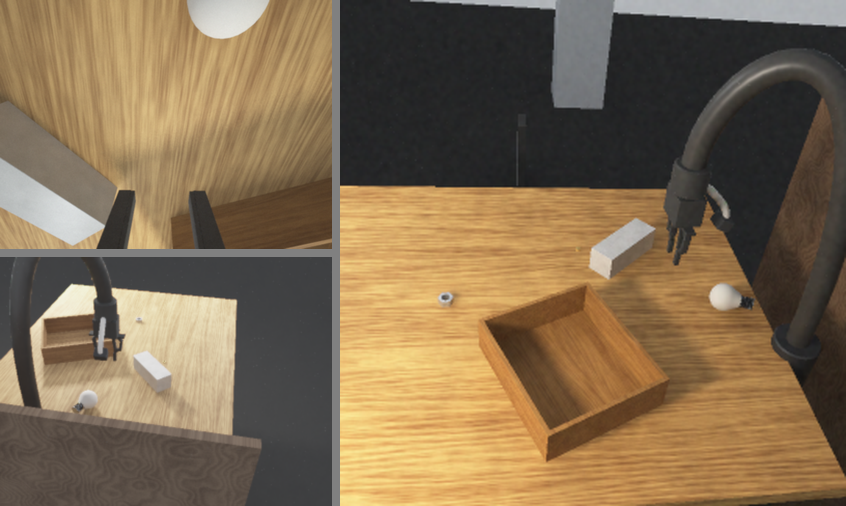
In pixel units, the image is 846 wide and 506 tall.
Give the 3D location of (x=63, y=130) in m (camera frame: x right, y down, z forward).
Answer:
(-0.114, 0.006, 0.186)

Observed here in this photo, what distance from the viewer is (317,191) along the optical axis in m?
0.223

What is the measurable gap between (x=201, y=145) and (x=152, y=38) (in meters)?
0.126

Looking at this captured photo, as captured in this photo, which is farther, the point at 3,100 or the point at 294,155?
the point at 294,155

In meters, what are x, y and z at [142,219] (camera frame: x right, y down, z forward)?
(-0.036, 0.146, 0.259)

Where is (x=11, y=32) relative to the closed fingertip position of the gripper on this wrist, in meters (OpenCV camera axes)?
(-0.129, -0.118, 0.049)

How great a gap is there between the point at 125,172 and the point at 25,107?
130 mm

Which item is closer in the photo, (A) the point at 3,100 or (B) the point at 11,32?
(B) the point at 11,32

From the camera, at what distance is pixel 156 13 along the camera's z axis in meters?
0.140

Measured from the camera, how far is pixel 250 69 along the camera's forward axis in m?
0.164

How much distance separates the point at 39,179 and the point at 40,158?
2.1cm

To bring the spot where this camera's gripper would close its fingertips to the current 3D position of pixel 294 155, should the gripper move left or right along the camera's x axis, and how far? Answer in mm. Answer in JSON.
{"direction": "right", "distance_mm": 166}

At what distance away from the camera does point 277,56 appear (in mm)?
159

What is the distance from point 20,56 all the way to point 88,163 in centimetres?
12.7

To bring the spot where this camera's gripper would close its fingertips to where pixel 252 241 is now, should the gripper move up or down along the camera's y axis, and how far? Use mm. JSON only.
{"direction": "down", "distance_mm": 99}

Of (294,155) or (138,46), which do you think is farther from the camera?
(294,155)

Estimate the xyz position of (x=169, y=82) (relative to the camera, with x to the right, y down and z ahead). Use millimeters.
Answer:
(4, -42, 167)

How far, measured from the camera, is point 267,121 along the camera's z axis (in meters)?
0.190

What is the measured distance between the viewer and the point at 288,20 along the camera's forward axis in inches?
5.75

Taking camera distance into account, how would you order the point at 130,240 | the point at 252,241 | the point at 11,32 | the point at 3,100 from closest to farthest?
the point at 11,32, the point at 3,100, the point at 252,241, the point at 130,240

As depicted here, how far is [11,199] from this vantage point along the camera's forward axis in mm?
156

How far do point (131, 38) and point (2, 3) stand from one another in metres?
0.103

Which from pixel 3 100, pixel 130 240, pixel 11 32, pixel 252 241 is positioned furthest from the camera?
pixel 130 240

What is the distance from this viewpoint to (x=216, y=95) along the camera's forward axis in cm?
17.4

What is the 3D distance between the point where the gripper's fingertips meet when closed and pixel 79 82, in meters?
0.135

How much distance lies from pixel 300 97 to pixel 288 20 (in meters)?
0.079

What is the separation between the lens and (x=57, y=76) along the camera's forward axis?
0.160 m
